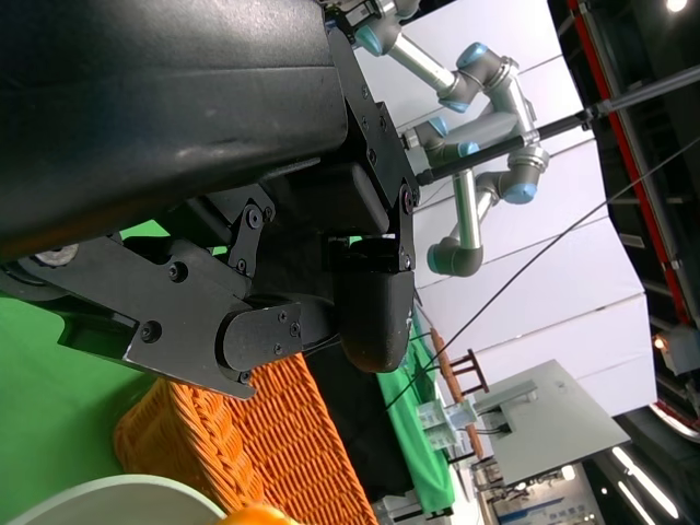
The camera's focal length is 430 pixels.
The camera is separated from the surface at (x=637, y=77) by 354.1 cm.
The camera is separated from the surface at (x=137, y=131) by 6.0 cm.
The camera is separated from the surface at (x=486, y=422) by 150.3 cm.
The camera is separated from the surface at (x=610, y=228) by 202.2 cm.
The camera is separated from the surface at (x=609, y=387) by 214.9 cm.
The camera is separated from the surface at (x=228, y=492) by 23.8 cm.
